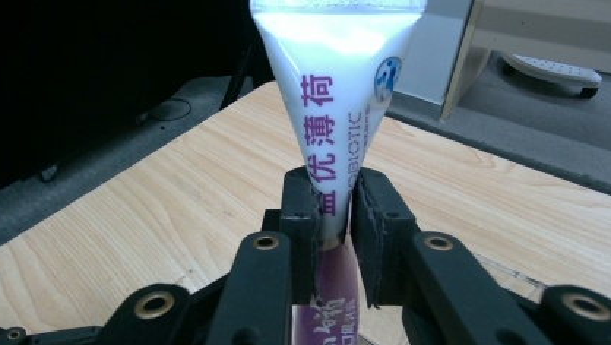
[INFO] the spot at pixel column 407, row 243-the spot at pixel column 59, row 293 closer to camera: The spot at pixel column 407, row 243
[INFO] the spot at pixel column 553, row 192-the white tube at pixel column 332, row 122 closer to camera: The white tube at pixel column 332, row 122
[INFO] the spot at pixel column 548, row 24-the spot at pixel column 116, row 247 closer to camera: The spot at pixel column 116, row 247
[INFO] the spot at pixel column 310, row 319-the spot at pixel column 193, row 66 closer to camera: The spot at pixel column 310, row 319
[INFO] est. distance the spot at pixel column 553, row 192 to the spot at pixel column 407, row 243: 279 mm
